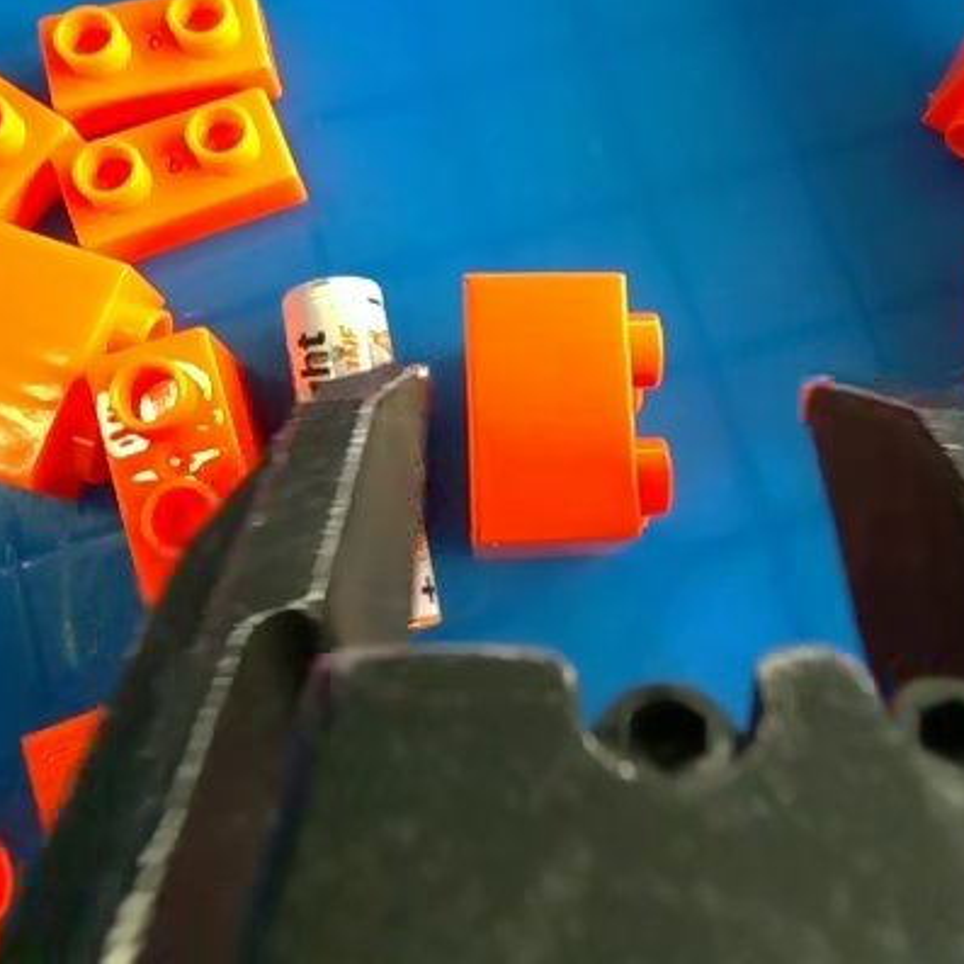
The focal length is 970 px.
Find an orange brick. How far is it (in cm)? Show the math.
Pixel: (552, 406)
Edge pixels: (562, 272), (572, 549)
Size in the image = √((572 − 562)² + (549 − 272)²) = 277 px
Real size ≈ 3.1 cm
Distance from the camera = focal length × real size ÷ size in the image = 970 × 3.1 ÷ 277 = 10.9 cm
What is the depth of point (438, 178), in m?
0.141
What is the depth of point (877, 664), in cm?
10.0
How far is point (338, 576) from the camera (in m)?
0.072
